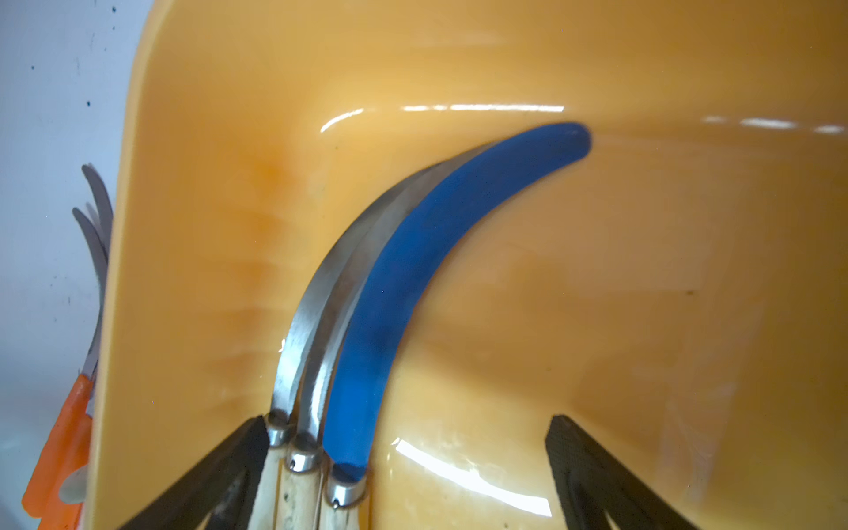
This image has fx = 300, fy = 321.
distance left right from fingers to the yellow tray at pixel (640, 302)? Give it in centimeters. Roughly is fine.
8cm to the right or so.
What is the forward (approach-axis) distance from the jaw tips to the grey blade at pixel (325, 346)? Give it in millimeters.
44mm ahead.
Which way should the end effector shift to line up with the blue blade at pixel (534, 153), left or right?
From what I can see, right.
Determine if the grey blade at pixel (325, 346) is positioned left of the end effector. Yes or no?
Yes.
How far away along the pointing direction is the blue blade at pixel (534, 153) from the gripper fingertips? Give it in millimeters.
Around 51mm to go.
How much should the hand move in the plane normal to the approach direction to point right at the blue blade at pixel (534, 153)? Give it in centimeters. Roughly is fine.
You'd move 4cm to the right and 7cm up.
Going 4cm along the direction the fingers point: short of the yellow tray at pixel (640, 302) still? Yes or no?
No.
